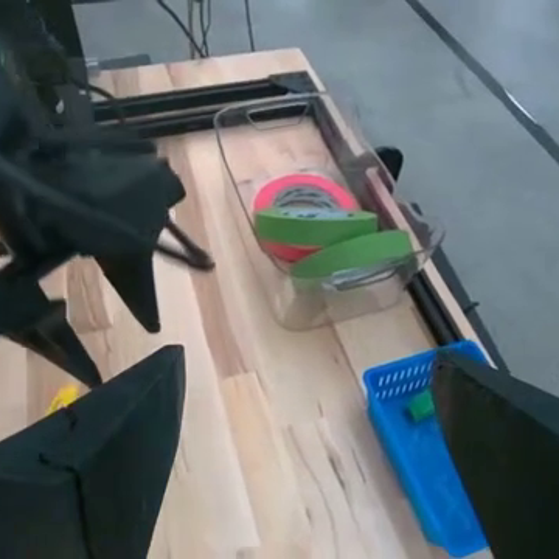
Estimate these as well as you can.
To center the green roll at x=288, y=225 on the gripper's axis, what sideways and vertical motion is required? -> Move 1.1 centimetres to the right and 6.0 centimetres down.
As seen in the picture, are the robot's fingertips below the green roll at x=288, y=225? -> Yes.
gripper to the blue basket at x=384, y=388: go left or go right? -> Right, that's it.
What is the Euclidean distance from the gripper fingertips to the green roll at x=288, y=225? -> Estimated at 36.4 centimetres.
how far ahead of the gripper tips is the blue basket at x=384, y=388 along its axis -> Roughly 29.9 centimetres.
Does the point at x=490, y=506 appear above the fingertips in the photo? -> No.
